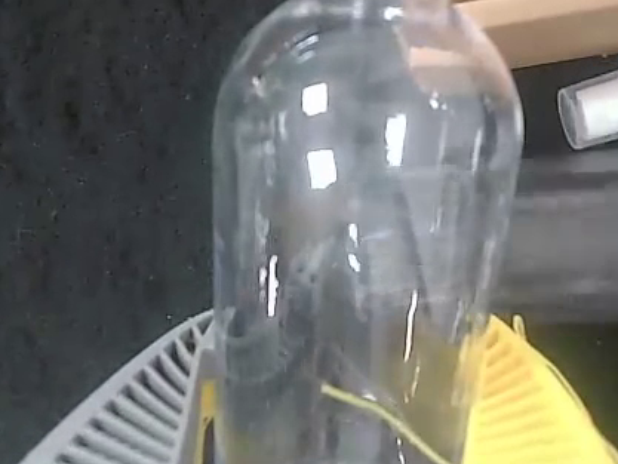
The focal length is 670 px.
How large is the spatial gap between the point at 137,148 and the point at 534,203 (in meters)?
0.13

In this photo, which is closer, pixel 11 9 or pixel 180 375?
pixel 180 375

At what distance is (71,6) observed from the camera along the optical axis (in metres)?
0.24

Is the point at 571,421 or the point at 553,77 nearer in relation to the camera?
the point at 571,421

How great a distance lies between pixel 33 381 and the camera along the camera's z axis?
240 millimetres

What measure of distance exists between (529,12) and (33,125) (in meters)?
0.17

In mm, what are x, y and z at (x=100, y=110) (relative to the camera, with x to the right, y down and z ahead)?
(-72, -42, 236)

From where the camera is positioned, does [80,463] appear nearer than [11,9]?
Yes

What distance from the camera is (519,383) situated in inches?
4.16

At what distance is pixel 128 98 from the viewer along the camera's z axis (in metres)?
0.23

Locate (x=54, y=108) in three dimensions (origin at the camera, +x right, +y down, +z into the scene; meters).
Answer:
(-0.090, -0.043, 0.241)

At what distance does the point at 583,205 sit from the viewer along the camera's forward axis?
7.50 inches

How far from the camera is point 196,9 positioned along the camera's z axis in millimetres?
228

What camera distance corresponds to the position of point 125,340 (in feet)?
0.76

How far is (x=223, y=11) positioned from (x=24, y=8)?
0.248 ft

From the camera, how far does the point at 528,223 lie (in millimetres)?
192

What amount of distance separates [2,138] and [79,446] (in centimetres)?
18.4
